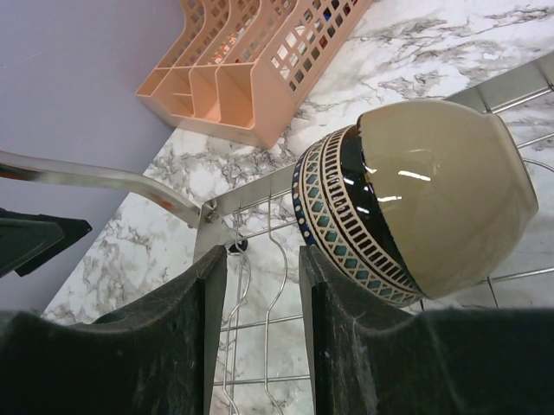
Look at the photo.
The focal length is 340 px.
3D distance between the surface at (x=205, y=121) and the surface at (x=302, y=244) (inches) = 11
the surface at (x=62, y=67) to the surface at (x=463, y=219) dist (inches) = 25
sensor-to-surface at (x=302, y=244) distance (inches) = 13
